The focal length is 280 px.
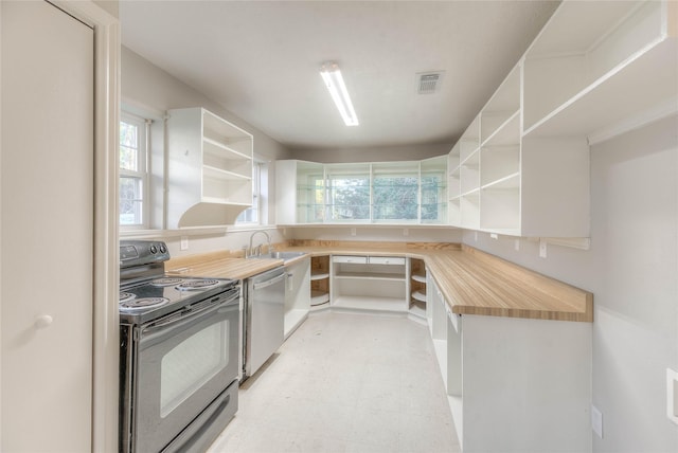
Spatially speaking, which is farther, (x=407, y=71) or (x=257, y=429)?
(x=407, y=71)

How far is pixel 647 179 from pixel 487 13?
3.82ft

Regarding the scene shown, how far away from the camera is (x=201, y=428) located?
1586mm

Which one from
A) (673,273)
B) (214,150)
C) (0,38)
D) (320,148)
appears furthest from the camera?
(320,148)

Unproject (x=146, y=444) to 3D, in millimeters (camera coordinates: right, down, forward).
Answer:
(-853, 966, 1238)

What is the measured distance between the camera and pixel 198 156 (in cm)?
224

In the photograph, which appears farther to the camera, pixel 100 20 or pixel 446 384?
pixel 446 384

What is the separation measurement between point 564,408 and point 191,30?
117 inches

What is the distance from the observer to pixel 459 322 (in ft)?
5.32

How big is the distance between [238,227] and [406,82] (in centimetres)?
228

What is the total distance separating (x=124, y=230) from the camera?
208 cm

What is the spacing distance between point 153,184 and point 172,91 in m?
0.78

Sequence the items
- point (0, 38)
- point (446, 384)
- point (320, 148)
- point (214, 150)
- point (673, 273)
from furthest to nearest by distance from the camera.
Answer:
1. point (320, 148)
2. point (214, 150)
3. point (446, 384)
4. point (673, 273)
5. point (0, 38)

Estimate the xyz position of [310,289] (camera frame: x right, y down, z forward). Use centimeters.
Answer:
(-43, 97, 431)

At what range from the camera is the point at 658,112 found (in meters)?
1.03

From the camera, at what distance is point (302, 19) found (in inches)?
63.6

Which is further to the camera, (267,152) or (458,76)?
(267,152)

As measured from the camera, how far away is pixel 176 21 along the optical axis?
1.65m

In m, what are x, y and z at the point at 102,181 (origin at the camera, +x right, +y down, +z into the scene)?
(-0.90, -0.17, 1.06)

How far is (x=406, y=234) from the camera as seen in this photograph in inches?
172

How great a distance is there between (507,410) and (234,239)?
2773 millimetres

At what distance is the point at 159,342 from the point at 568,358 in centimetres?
203

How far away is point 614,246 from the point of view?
4.17 ft
